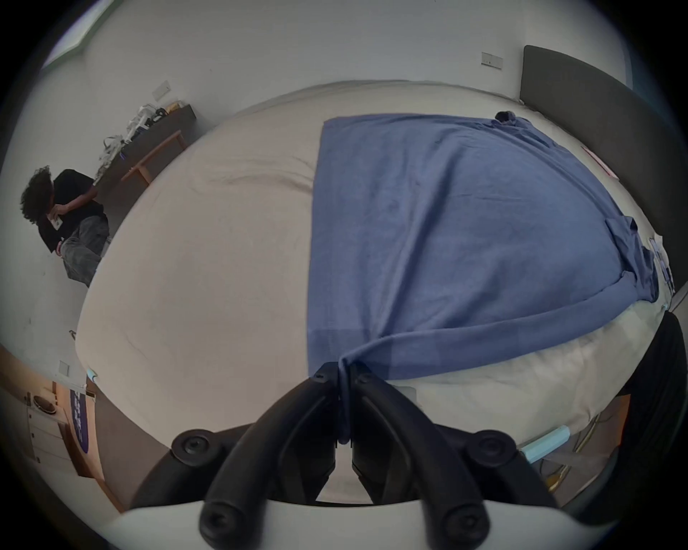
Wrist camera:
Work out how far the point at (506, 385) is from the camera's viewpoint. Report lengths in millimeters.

98 millimeters.

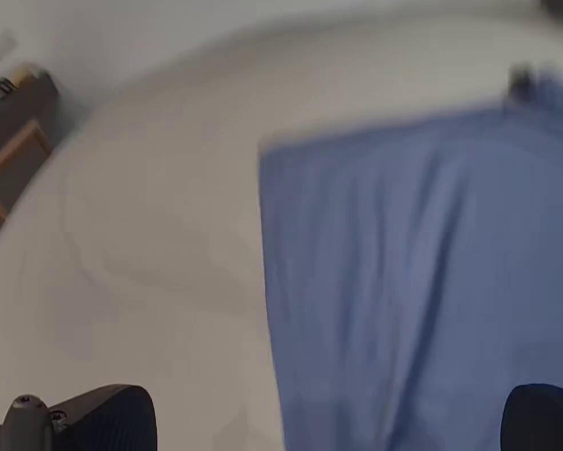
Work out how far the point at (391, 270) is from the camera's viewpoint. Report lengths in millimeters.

297 millimeters.

